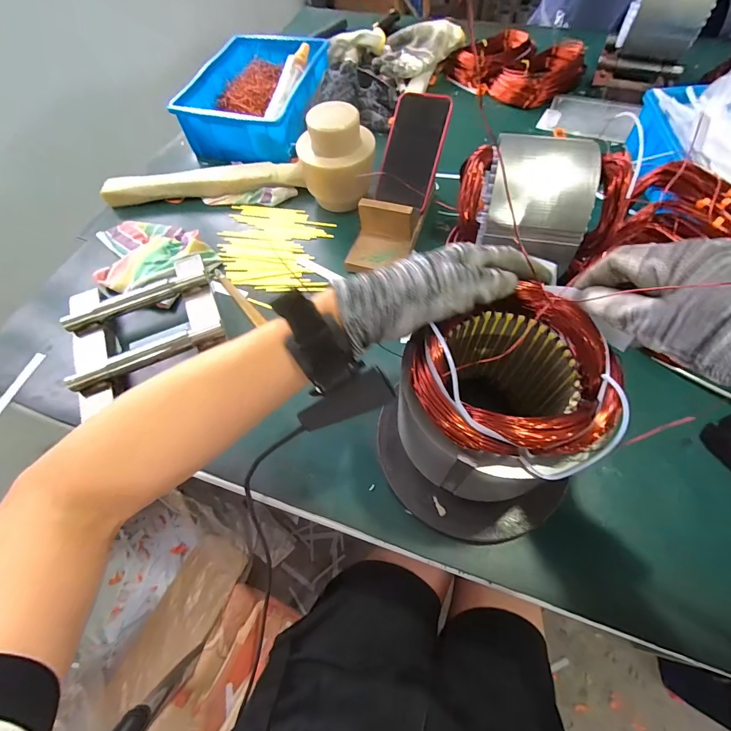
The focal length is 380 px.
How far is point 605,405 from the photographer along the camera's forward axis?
24.5cm

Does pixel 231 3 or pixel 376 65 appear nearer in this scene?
pixel 376 65

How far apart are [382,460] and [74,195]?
135.7 centimetres

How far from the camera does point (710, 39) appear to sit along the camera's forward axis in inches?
30.68

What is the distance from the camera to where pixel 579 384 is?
0.920 feet

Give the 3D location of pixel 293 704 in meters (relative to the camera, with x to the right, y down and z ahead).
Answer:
(-0.075, 0.357, 0.397)

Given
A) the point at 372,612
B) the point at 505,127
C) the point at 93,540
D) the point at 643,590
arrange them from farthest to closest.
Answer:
the point at 505,127 → the point at 372,612 → the point at 643,590 → the point at 93,540

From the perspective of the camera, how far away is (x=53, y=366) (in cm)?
49.1

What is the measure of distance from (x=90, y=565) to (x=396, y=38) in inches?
38.26

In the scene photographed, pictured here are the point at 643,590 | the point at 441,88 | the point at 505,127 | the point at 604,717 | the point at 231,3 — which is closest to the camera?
the point at 643,590

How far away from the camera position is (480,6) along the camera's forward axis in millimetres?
2016

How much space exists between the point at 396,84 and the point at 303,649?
0.96 metres

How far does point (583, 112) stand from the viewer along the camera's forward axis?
27.10 inches

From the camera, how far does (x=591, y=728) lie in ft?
2.76

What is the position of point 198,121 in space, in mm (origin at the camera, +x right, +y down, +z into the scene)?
(-275, -402, 622)

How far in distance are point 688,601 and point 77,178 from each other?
64.66 inches

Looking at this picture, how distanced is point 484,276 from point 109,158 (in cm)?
147.4

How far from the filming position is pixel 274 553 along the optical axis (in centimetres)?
102.0

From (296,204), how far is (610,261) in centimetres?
50.7

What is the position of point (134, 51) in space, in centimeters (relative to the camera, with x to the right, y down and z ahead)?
(-72.8, -98.9, 118.5)

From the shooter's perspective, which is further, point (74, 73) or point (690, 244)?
point (74, 73)

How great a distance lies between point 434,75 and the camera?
792 mm

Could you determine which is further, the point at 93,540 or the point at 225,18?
the point at 225,18
